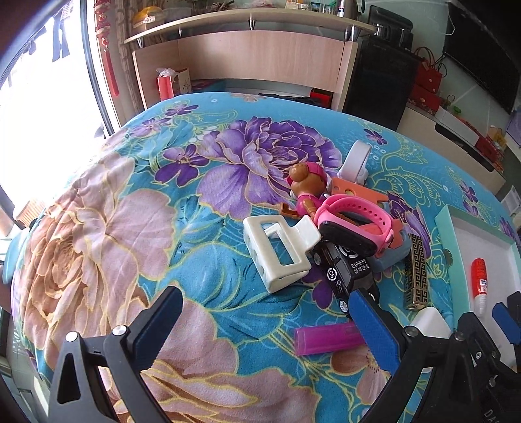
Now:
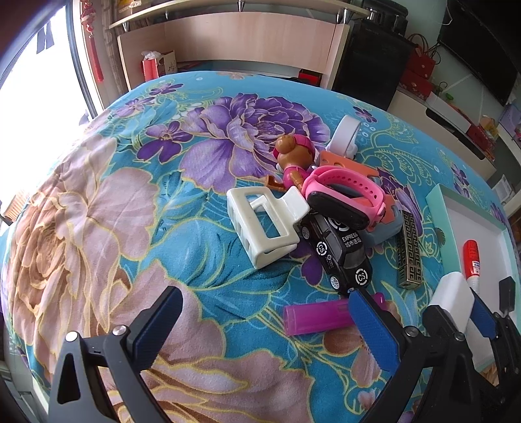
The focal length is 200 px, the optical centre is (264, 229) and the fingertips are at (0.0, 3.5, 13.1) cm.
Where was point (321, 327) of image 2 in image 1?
[329, 348]
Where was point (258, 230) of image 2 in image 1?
[272, 257]
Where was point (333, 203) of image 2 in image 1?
[343, 232]
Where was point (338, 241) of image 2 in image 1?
[347, 268]
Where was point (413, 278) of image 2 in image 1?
[419, 301]
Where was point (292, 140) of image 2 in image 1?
[305, 168]
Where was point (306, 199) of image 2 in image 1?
[318, 228]
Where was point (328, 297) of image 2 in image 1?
[337, 320]
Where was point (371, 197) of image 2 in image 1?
[379, 223]
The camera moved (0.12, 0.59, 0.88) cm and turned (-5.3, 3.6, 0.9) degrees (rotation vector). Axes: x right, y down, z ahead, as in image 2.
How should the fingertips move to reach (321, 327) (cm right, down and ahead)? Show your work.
In image 1: (329, 348)
Lens distortion: too large to triangulate
Depth by eye ≈ 11.5 cm
Right of the camera ≈ 3.7 cm
Down from the camera ≈ 6.4 cm
Offset = (right, down, depth) − fingertips = (3.7, 6.4, 11.5) − (0.0, 3.5, 13.1) = (3.7, 2.9, -1.6) cm
If I closed now, would that point be between the fingertips? no
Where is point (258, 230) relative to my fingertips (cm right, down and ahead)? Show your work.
In image 1: (272, 257)
Lens distortion: small
Without the rotation = (272, 257) rotated by (5.3, -3.6, -0.9) degrees = (260, 238)
Disparity in y = 238 − 230 = 8 px, too small to triangulate
Depth by eye ≈ 12.1 cm
Right of the camera = (x − centre x) × depth ÷ focal length = (258 − 264) × 12.1 ÷ 200 = -0.4 cm
Down from the camera = (y − centre y) × depth ÷ focal length = (230 − 229) × 12.1 ÷ 200 = 0.1 cm
Offset = (right, down, depth) − fingertips = (-0.4, 0.1, 12.1) − (0.0, 3.5, 13.1) = (-0.4, -3.4, -1.0) cm
If I closed now, would that point be between the fingertips? no
